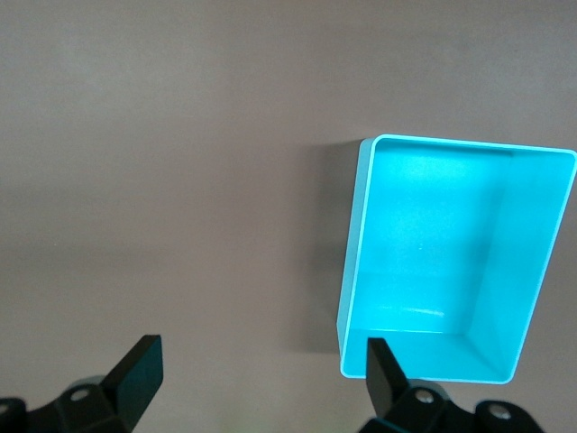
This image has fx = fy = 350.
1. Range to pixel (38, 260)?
51.6 cm
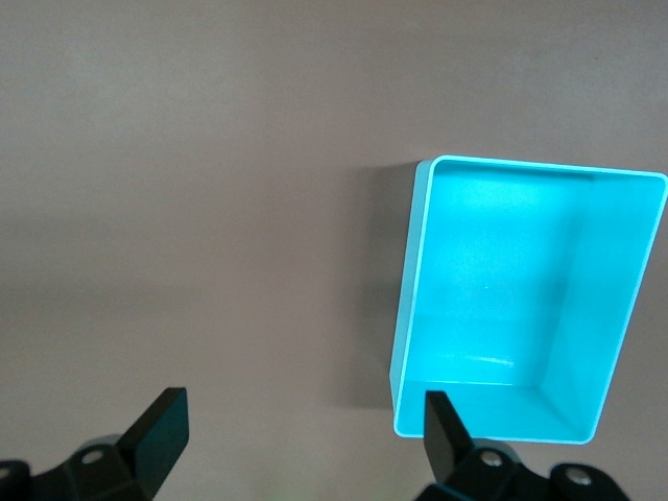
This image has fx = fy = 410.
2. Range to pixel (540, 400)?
54.2 cm
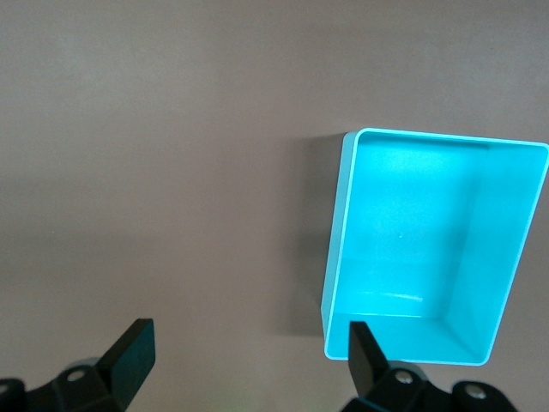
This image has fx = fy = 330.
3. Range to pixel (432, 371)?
60.0 cm
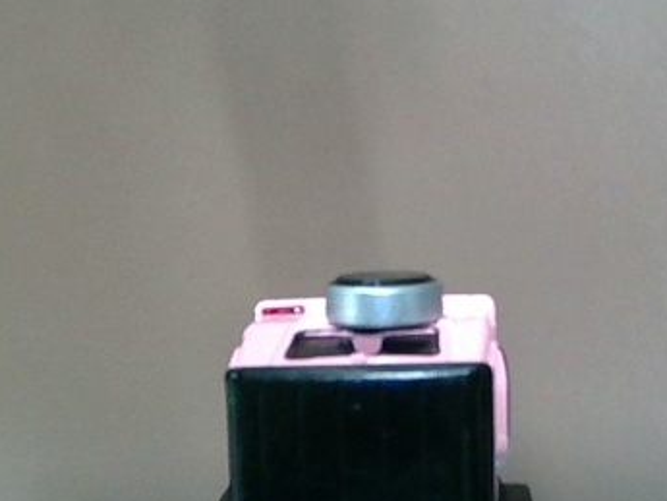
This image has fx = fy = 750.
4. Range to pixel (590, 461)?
33.4 cm
